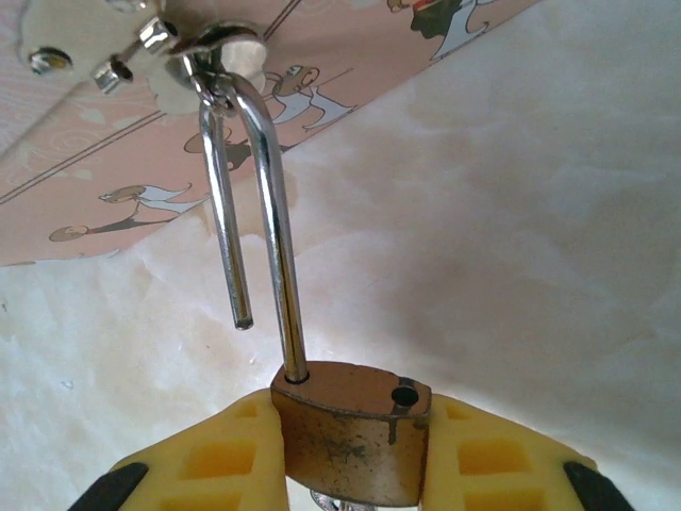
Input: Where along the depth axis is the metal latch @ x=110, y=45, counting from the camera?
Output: ~63 mm
